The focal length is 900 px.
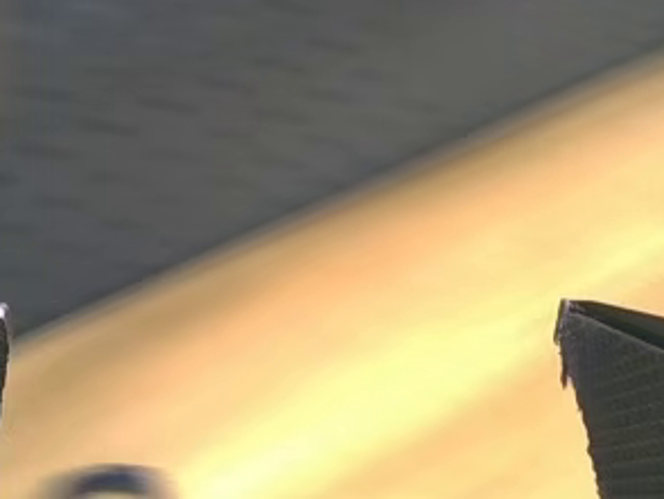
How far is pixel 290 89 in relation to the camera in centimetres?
35.9

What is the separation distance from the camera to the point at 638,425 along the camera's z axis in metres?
0.094

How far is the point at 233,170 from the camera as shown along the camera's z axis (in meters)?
0.369

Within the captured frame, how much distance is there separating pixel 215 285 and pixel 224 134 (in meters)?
0.073

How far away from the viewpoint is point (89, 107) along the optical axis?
0.306 meters

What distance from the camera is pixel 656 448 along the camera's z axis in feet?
0.297

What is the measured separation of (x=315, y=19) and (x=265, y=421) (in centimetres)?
15.4

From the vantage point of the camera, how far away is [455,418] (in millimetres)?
345

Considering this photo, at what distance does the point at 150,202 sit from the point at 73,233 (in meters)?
0.033

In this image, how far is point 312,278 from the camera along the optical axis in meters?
0.397

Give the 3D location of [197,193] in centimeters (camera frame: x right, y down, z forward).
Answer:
(-5.6, -2.3, 36.4)

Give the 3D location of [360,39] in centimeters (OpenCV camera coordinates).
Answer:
(1.0, -8.5, 36.4)

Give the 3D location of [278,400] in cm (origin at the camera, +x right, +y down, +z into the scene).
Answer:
(-2.1, 5.9, 34.9)

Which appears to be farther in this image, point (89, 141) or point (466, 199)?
point (466, 199)

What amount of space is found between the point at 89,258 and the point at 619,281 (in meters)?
0.226

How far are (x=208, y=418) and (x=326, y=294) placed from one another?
81 mm

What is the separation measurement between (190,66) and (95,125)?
0.133 ft

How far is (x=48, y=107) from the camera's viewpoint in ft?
0.970

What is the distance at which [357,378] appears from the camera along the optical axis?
1.174ft
